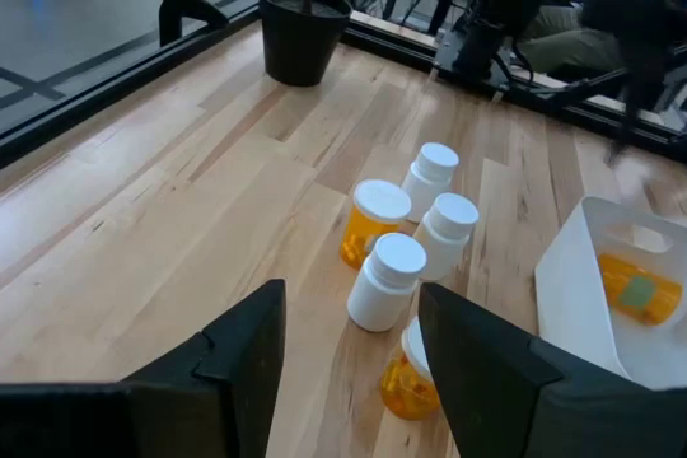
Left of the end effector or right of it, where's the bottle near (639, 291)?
Right
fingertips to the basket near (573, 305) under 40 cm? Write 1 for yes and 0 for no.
1
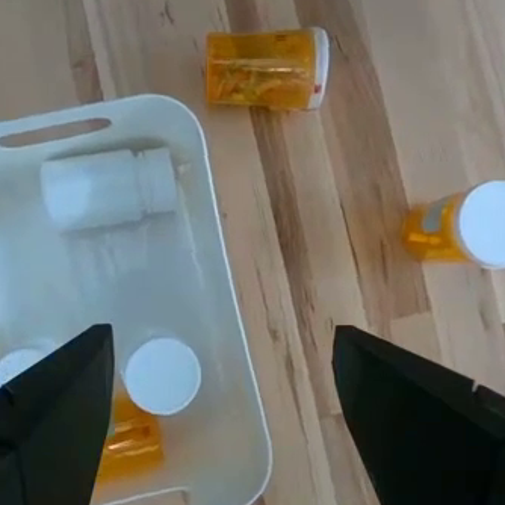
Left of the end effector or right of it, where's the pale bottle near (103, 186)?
Left
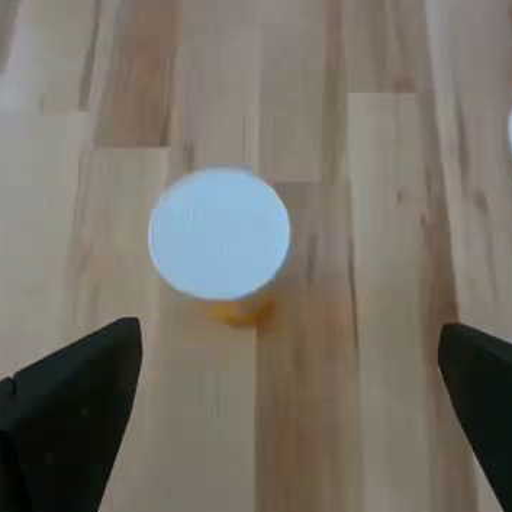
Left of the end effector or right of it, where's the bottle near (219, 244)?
Left
